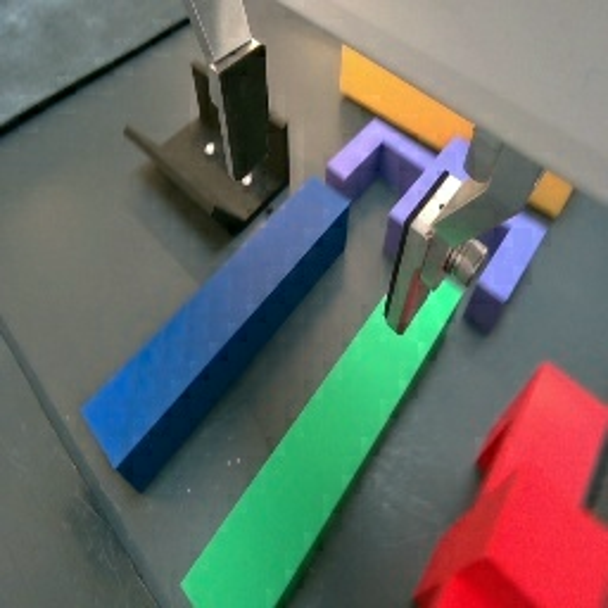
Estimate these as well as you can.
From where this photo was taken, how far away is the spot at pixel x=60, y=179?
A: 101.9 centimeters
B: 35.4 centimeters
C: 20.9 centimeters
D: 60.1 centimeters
B
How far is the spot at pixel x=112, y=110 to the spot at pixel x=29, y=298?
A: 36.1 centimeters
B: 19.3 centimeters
B
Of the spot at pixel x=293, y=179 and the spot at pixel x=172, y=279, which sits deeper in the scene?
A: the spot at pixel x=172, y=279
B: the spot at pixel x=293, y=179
B
